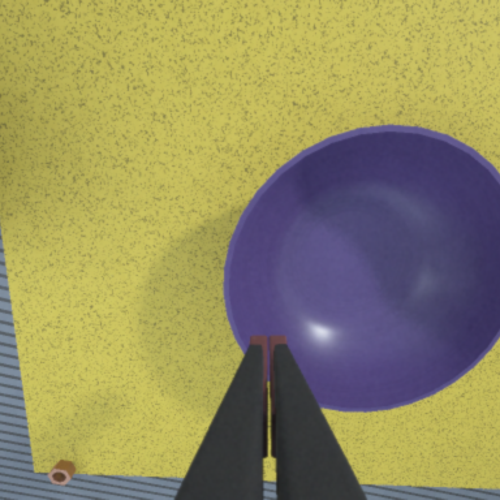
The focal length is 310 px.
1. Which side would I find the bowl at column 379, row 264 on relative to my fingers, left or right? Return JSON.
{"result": "right"}
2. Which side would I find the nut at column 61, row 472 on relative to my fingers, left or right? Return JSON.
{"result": "left"}
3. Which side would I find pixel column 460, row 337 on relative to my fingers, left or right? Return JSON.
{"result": "right"}
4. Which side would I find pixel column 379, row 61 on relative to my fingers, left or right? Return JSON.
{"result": "right"}
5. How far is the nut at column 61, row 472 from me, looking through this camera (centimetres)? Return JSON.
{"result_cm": 25}
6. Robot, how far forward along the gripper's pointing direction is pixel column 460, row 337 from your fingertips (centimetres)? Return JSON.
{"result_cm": 5}
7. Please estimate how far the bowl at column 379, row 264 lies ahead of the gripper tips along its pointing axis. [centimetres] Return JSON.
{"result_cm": 9}
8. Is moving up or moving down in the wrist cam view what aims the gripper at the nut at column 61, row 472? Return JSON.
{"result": "down"}
